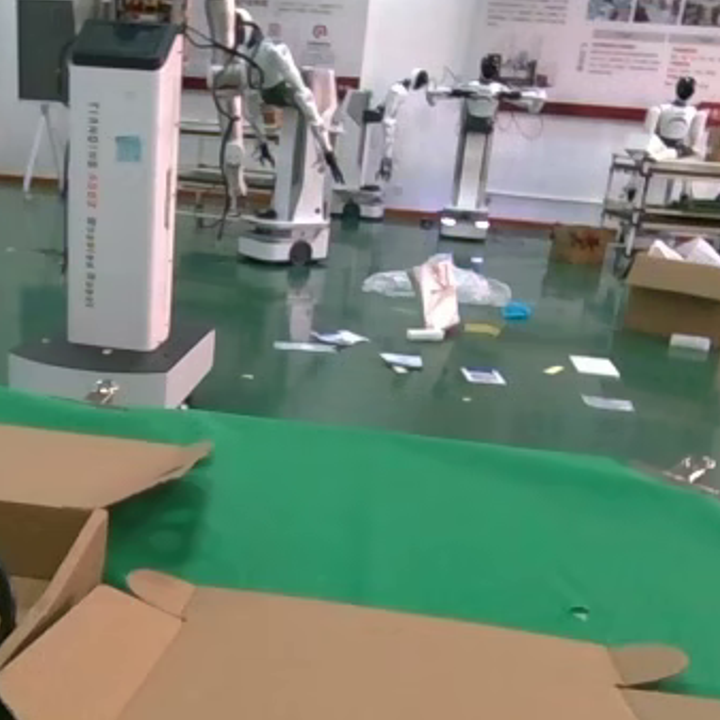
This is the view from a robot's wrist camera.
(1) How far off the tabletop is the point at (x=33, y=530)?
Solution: roughly 3.0 cm
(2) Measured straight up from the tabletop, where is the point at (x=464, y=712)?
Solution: roughly 2.0 cm
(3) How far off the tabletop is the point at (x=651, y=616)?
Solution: roughly 0.0 cm
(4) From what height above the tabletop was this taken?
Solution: roughly 28.3 cm
